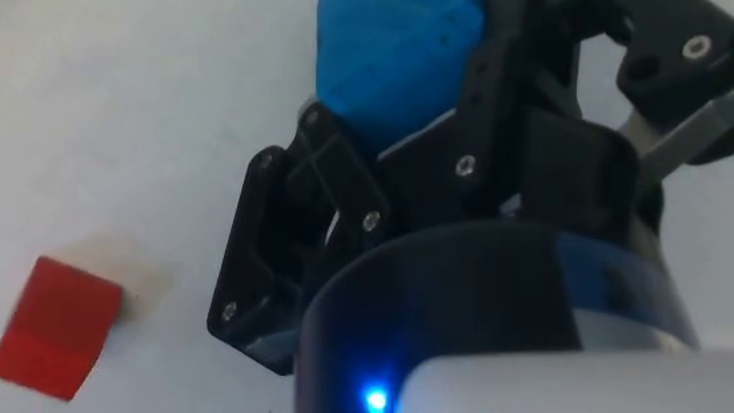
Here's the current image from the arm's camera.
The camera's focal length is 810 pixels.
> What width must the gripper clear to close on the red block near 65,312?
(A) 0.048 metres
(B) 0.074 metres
A
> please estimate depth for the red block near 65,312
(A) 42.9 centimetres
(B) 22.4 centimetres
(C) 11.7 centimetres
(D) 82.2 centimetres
A
